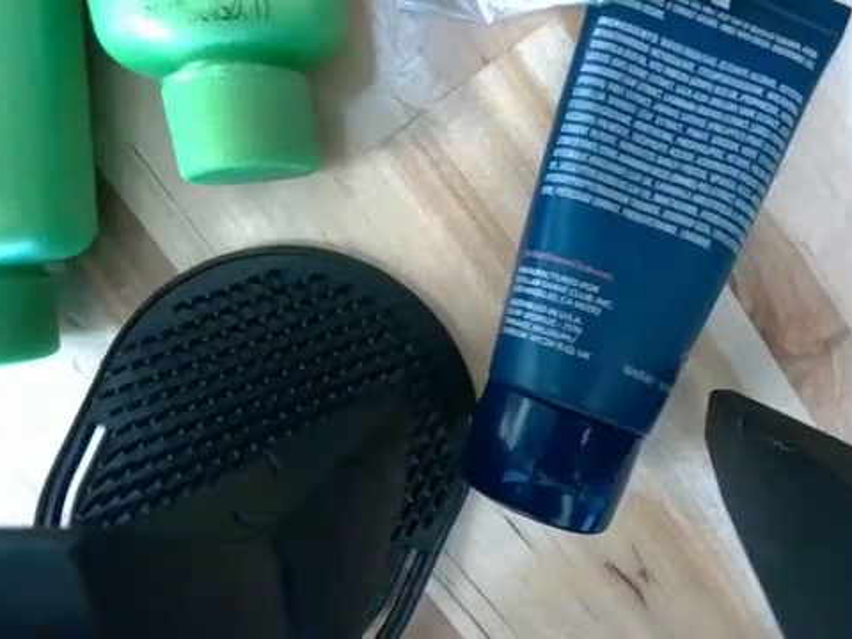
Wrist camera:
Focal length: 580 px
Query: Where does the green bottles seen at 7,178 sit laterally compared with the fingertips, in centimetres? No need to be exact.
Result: Left by 9 cm
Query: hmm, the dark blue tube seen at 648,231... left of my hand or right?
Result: Right
